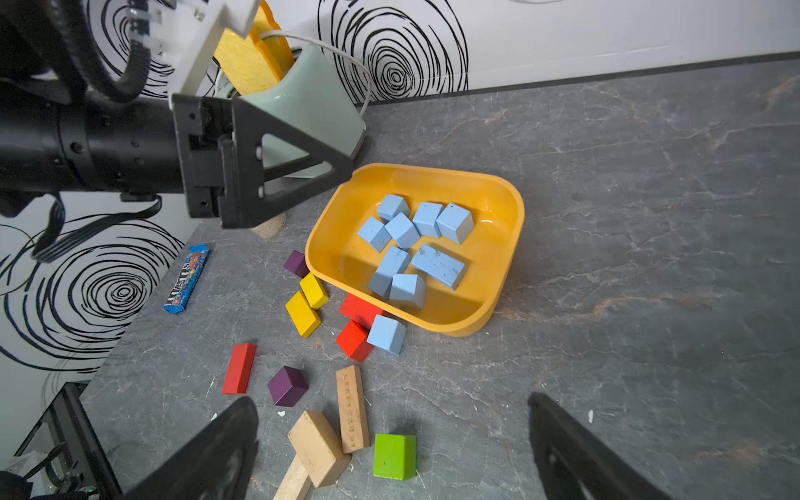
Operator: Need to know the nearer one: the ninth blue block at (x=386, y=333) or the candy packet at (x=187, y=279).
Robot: The ninth blue block
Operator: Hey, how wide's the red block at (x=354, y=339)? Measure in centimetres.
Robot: 4.0 cm
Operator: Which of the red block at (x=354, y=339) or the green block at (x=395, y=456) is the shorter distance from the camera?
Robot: The green block
